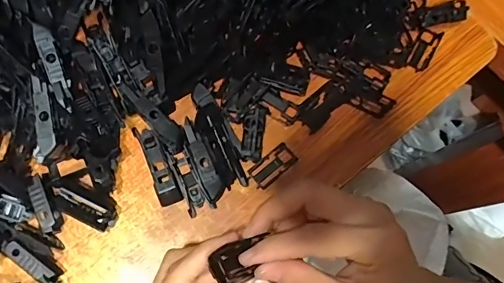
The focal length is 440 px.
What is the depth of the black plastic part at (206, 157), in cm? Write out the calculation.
Edge pixels: (185, 117), (217, 201)
Actual span ≈ 7.0 cm
Span in pixels = √((217 − 185)² + (201 − 117)²) = 90 px
Distance = focal length × actual span ÷ span in pixels = 440 × 7.0 ÷ 90 = 34.2 cm
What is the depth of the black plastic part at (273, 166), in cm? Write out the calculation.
Edge pixels: (254, 181), (291, 150)
Actual span ≈ 3.8 cm
Span in pixels = √((291 − 254)² + (181 − 150)²) = 48 px
Distance = focal length × actual span ÷ span in pixels = 440 × 3.8 ÷ 48 = 34.8 cm
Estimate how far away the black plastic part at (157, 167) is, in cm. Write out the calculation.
Edge pixels: (145, 129), (174, 204)
Actual span ≈ 6.3 cm
Span in pixels = √((174 − 145)² + (204 − 129)²) = 80 px
Distance = focal length × actual span ÷ span in pixels = 440 × 6.3 ÷ 80 = 34.6 cm
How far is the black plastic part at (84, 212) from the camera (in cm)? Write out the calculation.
Edge pixels: (51, 188), (116, 221)
Actual span ≈ 5.6 cm
Span in pixels = √((116 − 51)² + (221 − 188)²) = 73 px
Distance = focal length × actual span ÷ span in pixels = 440 × 5.6 ÷ 73 = 33.8 cm
